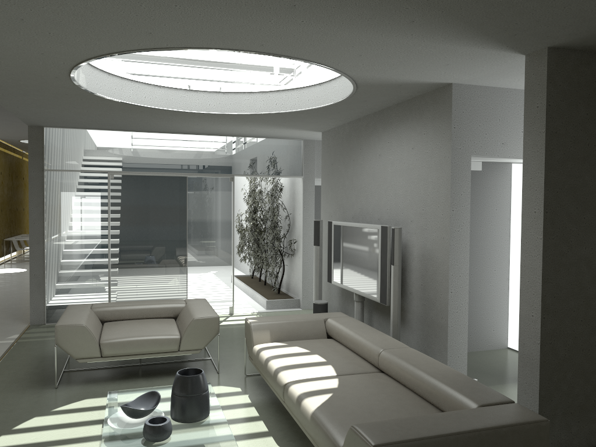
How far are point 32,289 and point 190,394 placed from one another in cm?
462

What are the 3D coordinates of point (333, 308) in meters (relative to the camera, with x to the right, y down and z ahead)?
(0.48, 1.14, 6.92)

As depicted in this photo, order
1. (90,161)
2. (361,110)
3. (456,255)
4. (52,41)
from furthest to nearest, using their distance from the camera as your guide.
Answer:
(90,161)
(361,110)
(456,255)
(52,41)

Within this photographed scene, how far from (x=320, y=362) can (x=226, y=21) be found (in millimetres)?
2566

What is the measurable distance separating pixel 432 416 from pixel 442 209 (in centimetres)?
222

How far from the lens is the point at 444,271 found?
447cm

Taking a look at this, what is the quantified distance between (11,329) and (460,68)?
6.32 m

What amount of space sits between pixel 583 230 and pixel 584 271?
10.9 inches

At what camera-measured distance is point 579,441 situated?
355 cm

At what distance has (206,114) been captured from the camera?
19.7 feet

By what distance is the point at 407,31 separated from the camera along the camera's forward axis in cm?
308

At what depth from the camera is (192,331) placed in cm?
497

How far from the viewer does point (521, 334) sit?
359 cm

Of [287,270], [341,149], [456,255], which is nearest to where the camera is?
[456,255]

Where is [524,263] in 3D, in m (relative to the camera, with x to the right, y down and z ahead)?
(1.56, 0.28, 3.55)

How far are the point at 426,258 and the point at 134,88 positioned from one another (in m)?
3.40

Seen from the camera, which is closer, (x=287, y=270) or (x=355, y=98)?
(x=355, y=98)

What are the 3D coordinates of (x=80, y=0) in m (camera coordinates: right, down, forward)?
(-1.12, -1.14, 2.64)

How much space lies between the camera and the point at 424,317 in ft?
15.7

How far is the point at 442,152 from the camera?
4485 mm

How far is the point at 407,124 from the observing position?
16.6 ft

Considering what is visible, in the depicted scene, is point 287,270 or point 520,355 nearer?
point 520,355

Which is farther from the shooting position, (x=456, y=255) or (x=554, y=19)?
(x=456, y=255)
